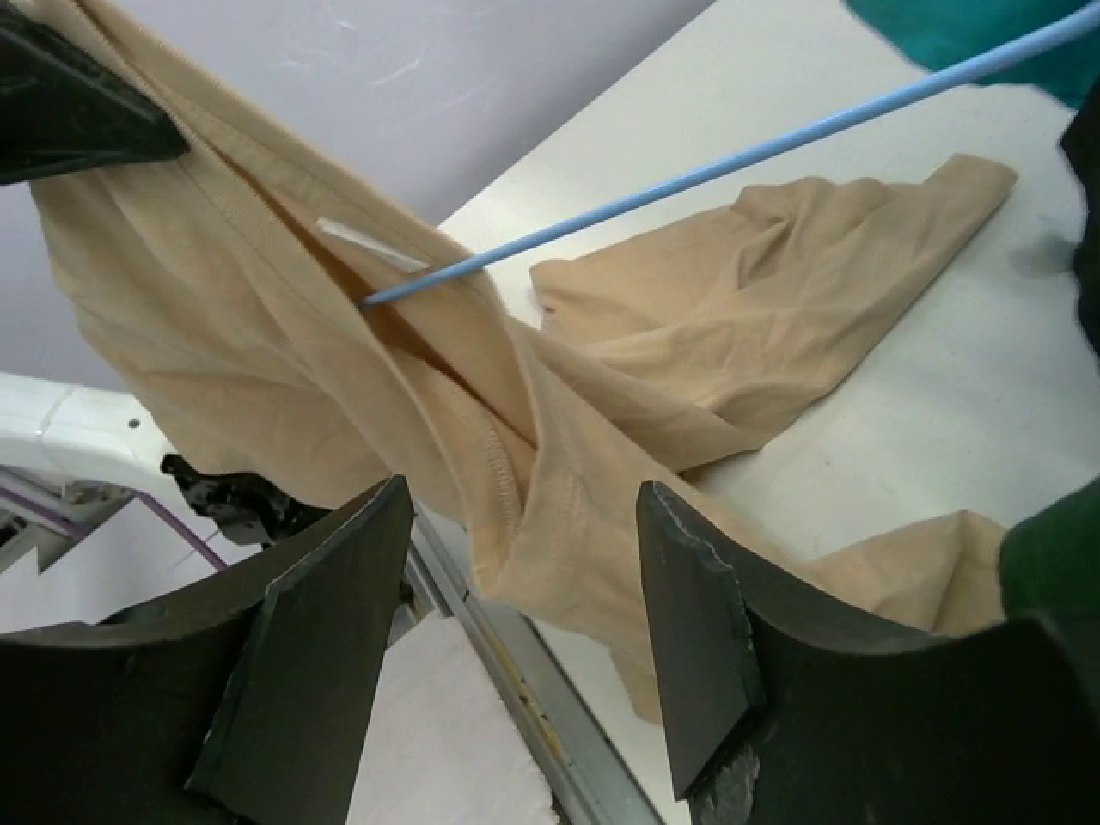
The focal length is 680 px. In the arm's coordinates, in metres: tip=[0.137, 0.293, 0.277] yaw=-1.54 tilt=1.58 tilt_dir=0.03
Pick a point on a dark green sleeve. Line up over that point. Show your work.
Dark green sleeve: at (1052, 550)
Going straight down, the gripper lands at: (757, 762)
Error right in the image ≈ 0.123 m
Error up in the image ≈ 0.018 m
Image right, in the arm's axes = (cos(yaw), sin(yaw)) = (cos(-1.54), sin(-1.54)) = (0.031, -1.000)
Image up, in the arm's axes = (-sin(yaw), cos(yaw)) = (1.000, 0.031)
Move = error right * image right + error up * image up = 0.123 * (0.031, -1.000) + 0.018 * (1.000, 0.031) = (0.022, -0.122) m
New position = tip + move = (0.137, 0.293) + (0.022, -0.122) = (0.159, 0.171) m
Length of the move = sqrt(0.022^2 + (-0.122)^2) = 0.124 m
Lined up before the move (within 0.02 m)? 0.124 >= 0.02, so no
